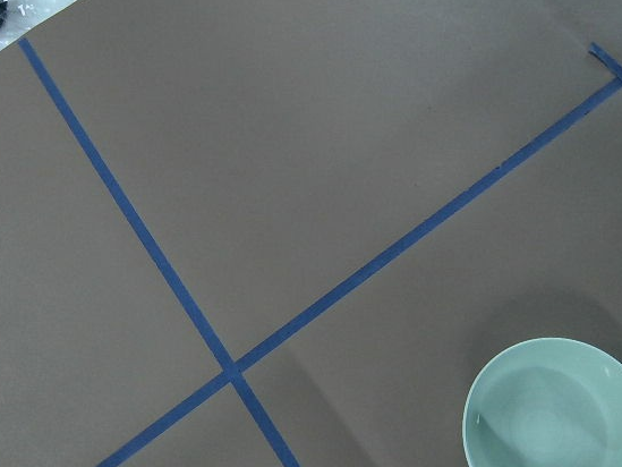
1. Is the point at <335, 185> nearer than 0.7m to the camera or not?
[a] No [b] Yes
b
2. Which of the point at <48, 104> and the point at <434, 211> is at the front, depth-wise?
[a] the point at <434, 211> [b] the point at <48, 104>
a
3. Check which of the point at <585, 226> and the point at <312, 48> is farther from the camera.
[a] the point at <585, 226> [b] the point at <312, 48>
b
4. Let me know the depth of the point at <233, 340>.
[a] 0.21m [b] 0.41m
b
5. Between the point at <335, 185> and the point at <312, 48>, what's the distance?
[a] 0.14m [b] 0.25m [c] 0.44m [d] 0.08m
a
6. In this picture, how far from the camera is the point at <133, 299>?
[a] 0.06m [b] 0.22m [c] 0.11m [d] 0.43m
d
